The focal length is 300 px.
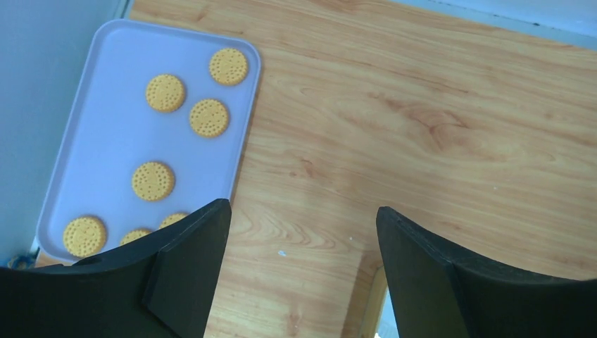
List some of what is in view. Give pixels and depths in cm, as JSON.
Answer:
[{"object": "pale lilac tray", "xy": [99, 140], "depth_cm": 38.4}, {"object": "cookies", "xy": [209, 117], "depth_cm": 37.8}]

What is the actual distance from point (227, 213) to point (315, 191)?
226 mm

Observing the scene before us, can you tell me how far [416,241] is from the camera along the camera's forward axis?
98mm

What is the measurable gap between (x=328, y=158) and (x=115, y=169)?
0.266 meters

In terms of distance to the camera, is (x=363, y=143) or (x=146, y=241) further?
(x=363, y=143)

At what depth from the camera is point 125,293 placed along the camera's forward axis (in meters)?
0.064

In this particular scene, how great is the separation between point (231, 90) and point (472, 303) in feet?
1.213

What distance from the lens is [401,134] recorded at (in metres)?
0.370

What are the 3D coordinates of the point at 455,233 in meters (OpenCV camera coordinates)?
(0.177, 0.072, 0.354)

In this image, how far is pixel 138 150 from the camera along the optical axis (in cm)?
38.0

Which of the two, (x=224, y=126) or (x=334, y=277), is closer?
(x=334, y=277)

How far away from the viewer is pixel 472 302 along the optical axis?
2.55 inches

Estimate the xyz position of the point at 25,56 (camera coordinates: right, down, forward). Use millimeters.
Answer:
(-317, -131, 343)

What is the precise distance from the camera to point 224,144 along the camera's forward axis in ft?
1.237

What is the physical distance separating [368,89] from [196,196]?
249 mm

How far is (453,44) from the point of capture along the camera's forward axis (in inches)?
15.04

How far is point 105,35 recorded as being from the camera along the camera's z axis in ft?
1.322
